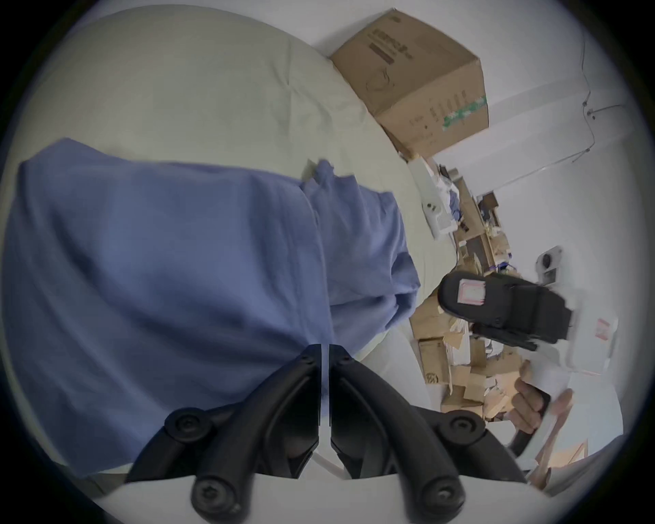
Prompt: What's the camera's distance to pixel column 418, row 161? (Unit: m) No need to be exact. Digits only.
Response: 0.61

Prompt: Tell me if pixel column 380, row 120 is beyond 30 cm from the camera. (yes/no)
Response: yes

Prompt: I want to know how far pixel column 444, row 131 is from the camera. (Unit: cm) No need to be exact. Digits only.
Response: 67

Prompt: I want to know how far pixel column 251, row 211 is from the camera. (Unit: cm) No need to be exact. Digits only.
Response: 14

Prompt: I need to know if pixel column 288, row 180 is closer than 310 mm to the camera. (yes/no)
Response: yes

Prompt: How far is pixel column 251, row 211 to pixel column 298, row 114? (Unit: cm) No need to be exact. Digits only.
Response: 20

